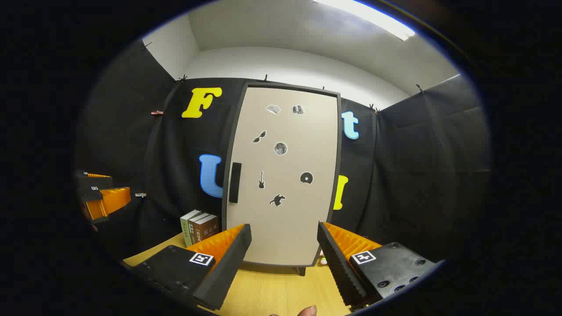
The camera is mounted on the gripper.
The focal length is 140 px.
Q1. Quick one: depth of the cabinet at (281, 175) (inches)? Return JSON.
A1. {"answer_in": 18.0}

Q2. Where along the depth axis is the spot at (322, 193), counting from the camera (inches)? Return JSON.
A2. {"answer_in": 17.5}

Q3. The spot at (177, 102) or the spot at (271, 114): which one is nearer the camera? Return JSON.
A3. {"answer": "spot at (271, 114)"}

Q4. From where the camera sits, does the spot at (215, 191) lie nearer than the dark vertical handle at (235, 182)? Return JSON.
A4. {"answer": false}

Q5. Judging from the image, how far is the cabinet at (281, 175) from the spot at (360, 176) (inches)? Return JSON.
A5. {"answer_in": 35.4}

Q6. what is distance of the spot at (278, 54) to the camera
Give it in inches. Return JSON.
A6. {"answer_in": 45.5}

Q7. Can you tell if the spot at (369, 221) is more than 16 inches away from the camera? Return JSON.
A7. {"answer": true}

